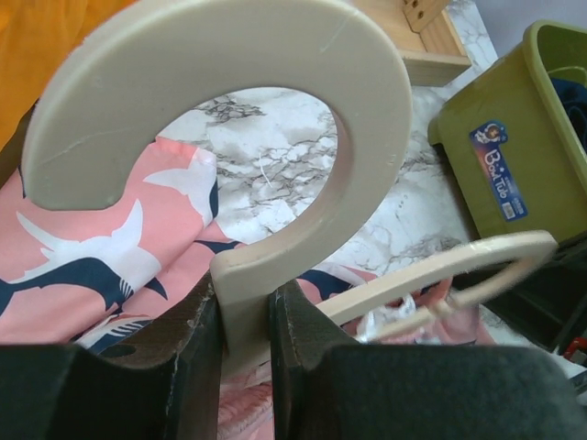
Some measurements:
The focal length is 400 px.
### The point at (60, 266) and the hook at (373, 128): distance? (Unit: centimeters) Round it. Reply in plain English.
That's roughly 24 centimetres.

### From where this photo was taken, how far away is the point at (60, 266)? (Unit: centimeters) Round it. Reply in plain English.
I'd estimate 25 centimetres.

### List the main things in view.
beige hook, patterned fabric, tub, orange cloth, wooden object, gripper

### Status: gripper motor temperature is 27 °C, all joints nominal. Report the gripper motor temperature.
27 °C

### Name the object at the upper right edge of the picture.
a green plastic tub

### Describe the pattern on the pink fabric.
It has white and dark navy animal-like shapes on a pink background.

